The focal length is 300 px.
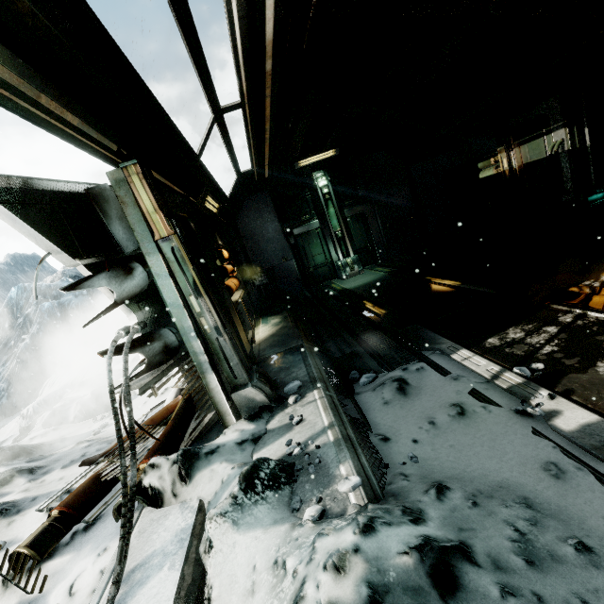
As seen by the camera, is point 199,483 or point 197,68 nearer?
point 199,483

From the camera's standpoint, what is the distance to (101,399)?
632cm

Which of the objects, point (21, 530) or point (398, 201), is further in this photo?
point (398, 201)

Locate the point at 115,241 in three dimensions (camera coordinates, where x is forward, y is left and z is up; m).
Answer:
(3.01, 1.86, 0.61)

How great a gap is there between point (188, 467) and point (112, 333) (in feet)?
44.2

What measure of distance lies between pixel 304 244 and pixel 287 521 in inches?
414

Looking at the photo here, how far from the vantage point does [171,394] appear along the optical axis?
484 cm

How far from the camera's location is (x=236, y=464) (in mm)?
2514

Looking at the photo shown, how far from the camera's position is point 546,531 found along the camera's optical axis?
5.32ft

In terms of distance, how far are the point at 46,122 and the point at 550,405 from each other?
13.6ft

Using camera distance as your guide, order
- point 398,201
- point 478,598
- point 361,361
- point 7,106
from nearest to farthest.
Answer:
point 478,598 < point 7,106 < point 361,361 < point 398,201

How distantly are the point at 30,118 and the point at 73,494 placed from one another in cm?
326

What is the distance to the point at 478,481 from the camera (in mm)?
2090

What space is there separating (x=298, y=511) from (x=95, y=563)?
1801 millimetres

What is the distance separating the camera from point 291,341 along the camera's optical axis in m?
5.26

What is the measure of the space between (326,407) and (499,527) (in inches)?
62.4

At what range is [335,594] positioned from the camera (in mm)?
1218

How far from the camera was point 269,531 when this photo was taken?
1.82m

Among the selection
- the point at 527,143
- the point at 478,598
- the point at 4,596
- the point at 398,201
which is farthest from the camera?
the point at 398,201

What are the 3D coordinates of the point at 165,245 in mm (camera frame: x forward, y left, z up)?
(2637, 1191, 490)

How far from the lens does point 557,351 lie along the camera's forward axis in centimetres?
328

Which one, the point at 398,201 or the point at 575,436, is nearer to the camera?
the point at 575,436

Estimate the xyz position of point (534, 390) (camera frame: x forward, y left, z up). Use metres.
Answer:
(2.80, -2.16, -0.82)
